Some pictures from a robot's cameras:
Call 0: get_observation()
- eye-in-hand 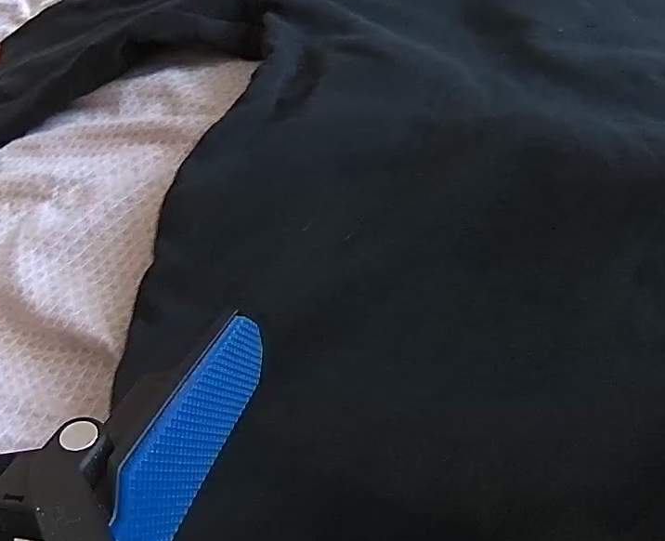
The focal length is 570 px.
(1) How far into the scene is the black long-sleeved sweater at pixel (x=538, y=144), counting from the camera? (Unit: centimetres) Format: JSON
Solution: {"estimate_cm": 19.2}
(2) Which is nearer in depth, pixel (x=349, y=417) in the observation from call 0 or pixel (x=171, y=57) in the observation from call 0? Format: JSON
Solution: {"estimate": "pixel (x=349, y=417) in the observation from call 0"}
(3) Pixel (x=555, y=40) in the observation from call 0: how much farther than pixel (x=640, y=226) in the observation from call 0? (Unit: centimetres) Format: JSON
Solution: {"estimate_cm": 6.1}
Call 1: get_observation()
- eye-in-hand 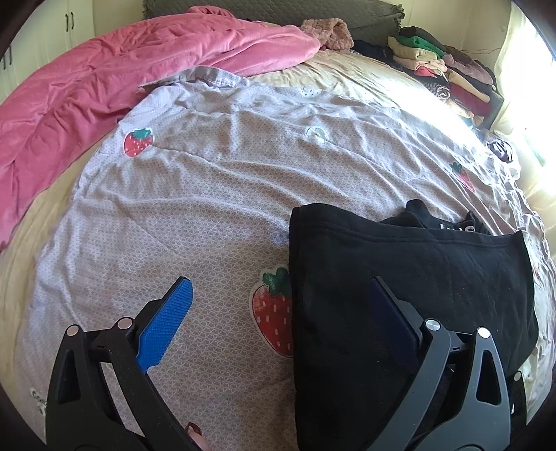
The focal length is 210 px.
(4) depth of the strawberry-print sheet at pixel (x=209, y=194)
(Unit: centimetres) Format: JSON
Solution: {"estimate_cm": 20.9}
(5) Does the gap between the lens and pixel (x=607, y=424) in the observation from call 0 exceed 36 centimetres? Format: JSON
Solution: {"estimate": false}
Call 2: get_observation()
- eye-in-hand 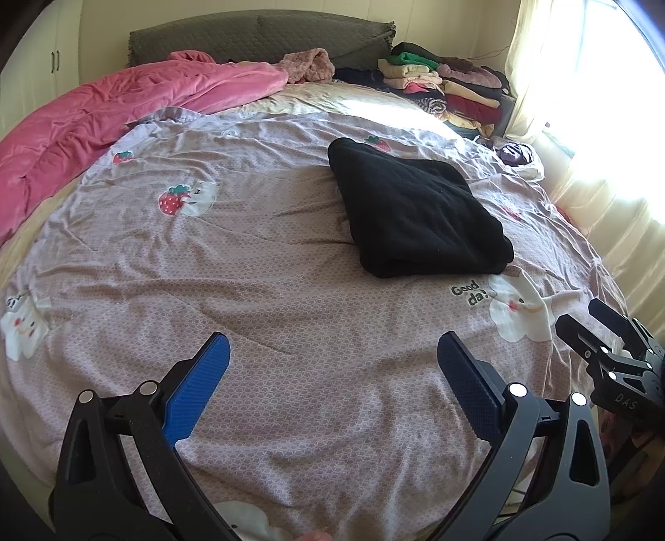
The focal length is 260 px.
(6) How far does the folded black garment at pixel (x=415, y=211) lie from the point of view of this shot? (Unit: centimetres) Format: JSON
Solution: {"estimate_cm": 24.6}
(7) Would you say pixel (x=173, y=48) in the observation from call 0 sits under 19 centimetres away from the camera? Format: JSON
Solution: {"estimate": false}
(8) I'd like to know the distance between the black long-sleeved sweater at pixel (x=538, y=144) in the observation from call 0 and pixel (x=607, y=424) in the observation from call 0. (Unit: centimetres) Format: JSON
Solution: {"estimate_cm": 10.2}
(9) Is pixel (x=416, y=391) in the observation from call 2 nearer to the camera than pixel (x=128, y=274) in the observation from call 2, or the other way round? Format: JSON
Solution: {"estimate": "pixel (x=416, y=391) in the observation from call 2"}
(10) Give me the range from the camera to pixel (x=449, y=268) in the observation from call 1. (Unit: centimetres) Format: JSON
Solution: {"estimate_cm": 15.9}
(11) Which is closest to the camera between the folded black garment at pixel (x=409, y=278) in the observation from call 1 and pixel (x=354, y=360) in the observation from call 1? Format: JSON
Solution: {"estimate": "pixel (x=354, y=360) in the observation from call 1"}
